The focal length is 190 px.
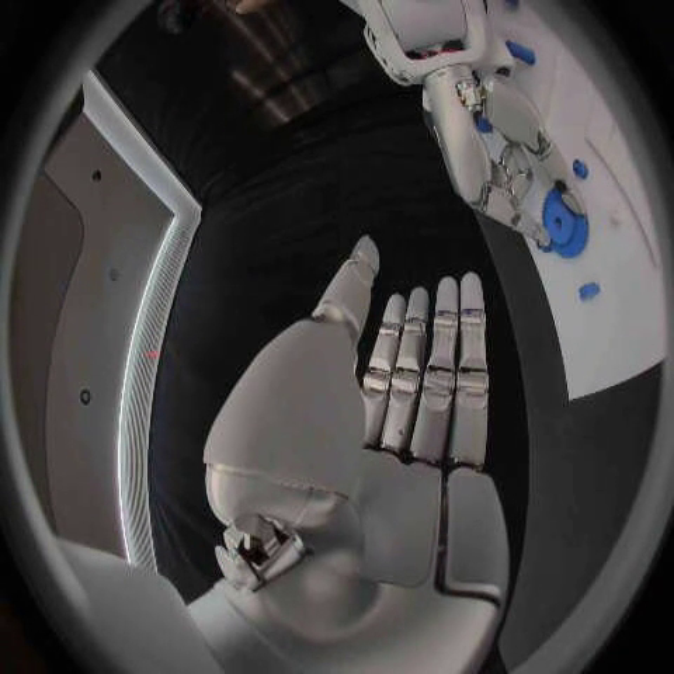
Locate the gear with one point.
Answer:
[565,223]

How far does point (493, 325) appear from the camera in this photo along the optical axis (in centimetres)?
52.3

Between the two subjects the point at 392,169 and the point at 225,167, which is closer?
the point at 392,169

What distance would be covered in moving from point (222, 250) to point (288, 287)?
61.3cm

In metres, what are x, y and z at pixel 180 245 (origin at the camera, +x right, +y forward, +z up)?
(-1.229, 1.104, 0.569)

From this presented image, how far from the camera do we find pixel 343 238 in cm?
78.9

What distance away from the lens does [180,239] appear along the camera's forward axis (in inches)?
43.35

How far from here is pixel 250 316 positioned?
822 millimetres

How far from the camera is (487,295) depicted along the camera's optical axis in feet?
1.83

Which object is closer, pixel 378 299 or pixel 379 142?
pixel 378 299

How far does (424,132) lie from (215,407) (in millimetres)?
1664

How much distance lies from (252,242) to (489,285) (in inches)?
44.62

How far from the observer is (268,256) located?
0.88 m

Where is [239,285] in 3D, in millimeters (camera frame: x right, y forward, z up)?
(-516, 893, 212)

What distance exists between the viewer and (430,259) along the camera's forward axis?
65.8 cm

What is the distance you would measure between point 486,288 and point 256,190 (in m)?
1.38

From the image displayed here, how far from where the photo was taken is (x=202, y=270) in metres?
1.04

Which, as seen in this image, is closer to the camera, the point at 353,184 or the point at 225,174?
the point at 353,184
